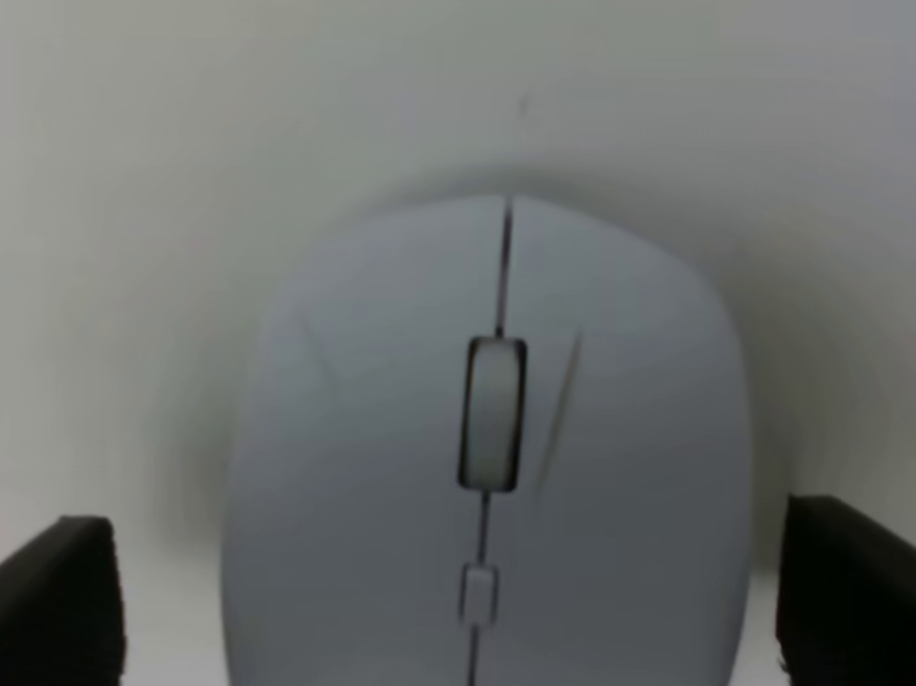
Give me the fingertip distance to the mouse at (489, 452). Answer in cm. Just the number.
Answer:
2.4
